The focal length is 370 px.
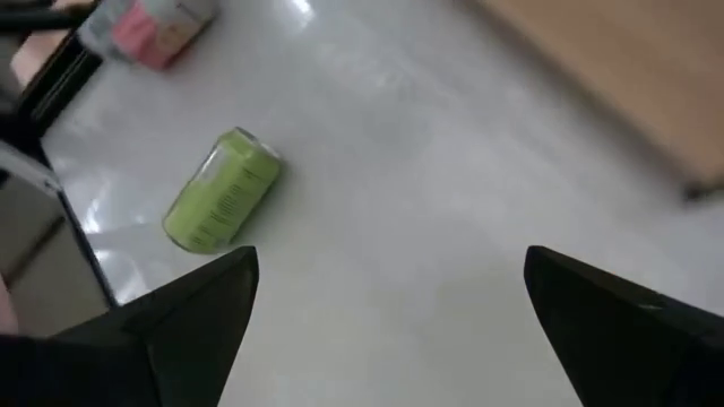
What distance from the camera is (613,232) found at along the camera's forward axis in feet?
0.896

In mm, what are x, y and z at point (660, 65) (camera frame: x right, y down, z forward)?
(200, -92, 242)

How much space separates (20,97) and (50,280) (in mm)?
300

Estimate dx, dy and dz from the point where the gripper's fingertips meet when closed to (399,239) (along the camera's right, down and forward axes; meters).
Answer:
(0.024, 0.014, 0.221)

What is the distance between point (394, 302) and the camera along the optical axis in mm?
322

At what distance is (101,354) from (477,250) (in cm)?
29.0

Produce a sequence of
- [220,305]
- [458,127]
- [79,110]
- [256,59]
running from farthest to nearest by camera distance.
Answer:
[79,110] > [256,59] > [458,127] > [220,305]

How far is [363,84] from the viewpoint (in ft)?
1.220

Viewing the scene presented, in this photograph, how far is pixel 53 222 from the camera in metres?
0.503

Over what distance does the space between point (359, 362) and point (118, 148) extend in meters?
0.423

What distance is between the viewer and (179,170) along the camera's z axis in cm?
44.1

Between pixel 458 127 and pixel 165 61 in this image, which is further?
pixel 165 61

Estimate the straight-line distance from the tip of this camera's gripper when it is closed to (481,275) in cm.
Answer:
21.5

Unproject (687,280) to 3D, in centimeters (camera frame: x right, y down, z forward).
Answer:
(22.7, 5.4, 25.2)

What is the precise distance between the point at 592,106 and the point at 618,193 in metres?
0.073

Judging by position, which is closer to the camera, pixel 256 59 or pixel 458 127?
pixel 458 127

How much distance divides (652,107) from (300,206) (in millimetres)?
295

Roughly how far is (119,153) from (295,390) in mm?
385

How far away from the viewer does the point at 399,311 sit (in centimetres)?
31.9

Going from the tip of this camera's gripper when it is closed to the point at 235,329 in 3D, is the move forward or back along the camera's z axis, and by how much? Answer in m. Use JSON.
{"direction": "back", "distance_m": 0.020}

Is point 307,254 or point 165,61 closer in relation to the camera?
point 307,254

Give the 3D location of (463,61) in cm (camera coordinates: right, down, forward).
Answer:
(9.5, -13.2, 33.9)

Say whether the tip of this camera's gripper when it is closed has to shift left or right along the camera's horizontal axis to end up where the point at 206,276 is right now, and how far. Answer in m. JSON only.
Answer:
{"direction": "left", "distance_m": 0.045}

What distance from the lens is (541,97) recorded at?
308 mm

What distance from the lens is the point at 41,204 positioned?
20.43 inches

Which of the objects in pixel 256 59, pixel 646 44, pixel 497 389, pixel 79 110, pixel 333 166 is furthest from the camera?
pixel 79 110

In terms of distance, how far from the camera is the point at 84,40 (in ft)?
1.439
